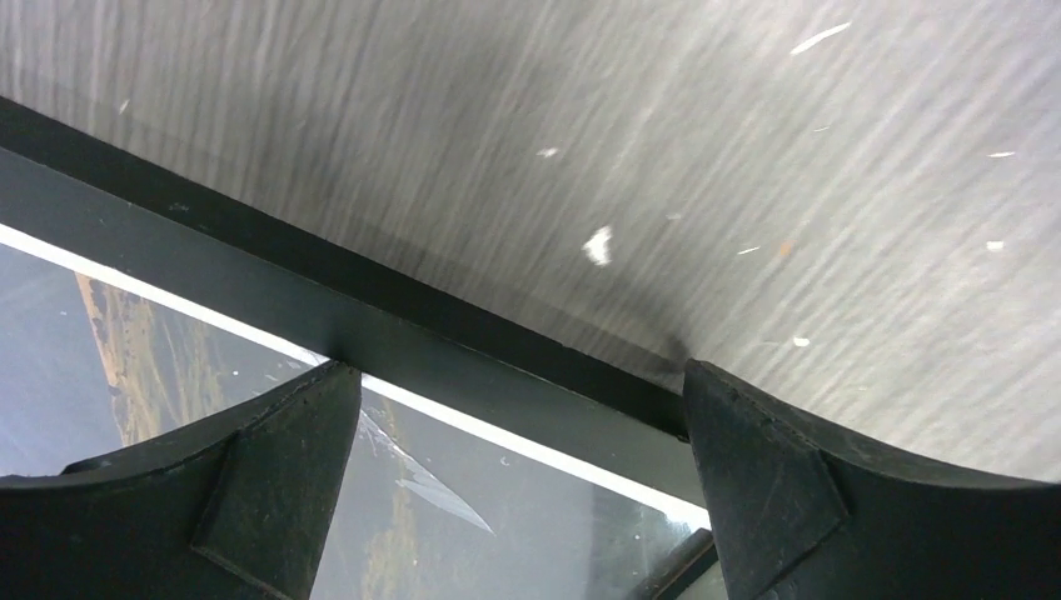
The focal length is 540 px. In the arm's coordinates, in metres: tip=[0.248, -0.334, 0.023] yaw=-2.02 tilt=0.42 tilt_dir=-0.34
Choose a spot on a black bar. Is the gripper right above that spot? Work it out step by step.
Black bar: pixel (123, 211)
Going straight down, the gripper lands at: (521, 367)
Offset right in the picture: about -0.092 m
Offset up in the picture: about 0.046 m
Picture right, in the arm's axes = (cos(yaw), sin(yaw)) = (cos(-2.02), sin(-2.02)) = (-0.434, -0.901)
Picture up, in the arm's axes = (-sin(yaw), cos(yaw)) = (0.901, -0.434)
Move = offset right * picture right + offset up * picture up = -0.092 * (-0.434, -0.901) + 0.046 * (0.901, -0.434) = (0.081, 0.063) m
New position = tip + move = (0.248, -0.334) + (0.081, 0.063) = (0.329, -0.271) m
Length of the move = sqrt(0.081^2 + 0.063^2) = 0.103 m
Lined up (within 0.02 m)? 0.103 >= 0.02, so no
